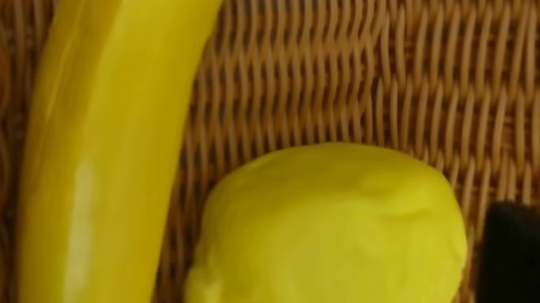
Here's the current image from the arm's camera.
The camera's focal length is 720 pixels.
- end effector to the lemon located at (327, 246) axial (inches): 2
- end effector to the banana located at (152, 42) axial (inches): 2
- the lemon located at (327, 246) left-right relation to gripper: right
